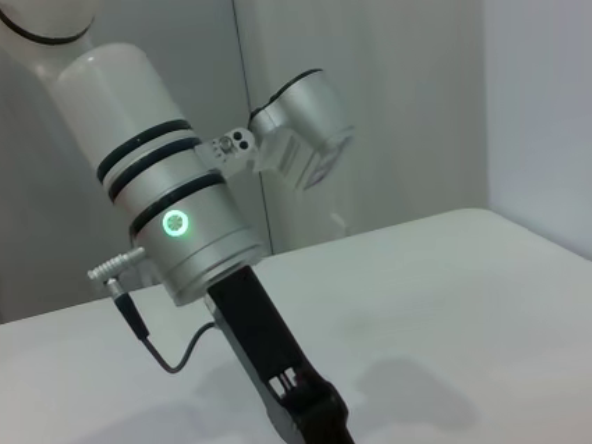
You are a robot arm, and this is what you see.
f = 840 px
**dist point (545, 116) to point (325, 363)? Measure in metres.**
Roughly 0.313 metres in a straight line.

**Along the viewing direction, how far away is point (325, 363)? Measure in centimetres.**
Depth: 63.8 centimetres.

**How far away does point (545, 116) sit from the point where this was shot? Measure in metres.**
Its depth is about 0.768 metres.

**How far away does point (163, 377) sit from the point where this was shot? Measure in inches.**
The camera is 25.2 inches from point (163, 377).

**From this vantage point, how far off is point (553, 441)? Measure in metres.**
About 0.528 metres.

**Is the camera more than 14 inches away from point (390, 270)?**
yes

